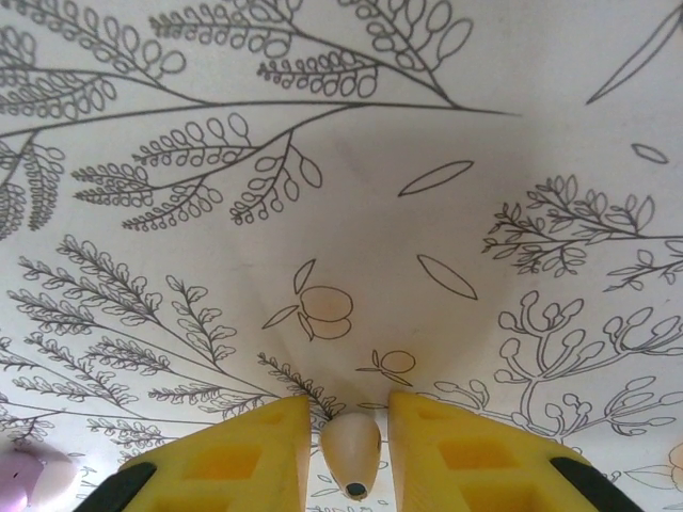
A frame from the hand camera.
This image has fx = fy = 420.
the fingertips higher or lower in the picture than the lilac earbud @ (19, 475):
higher
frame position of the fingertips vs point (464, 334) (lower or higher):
lower
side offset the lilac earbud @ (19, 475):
8.5 cm left
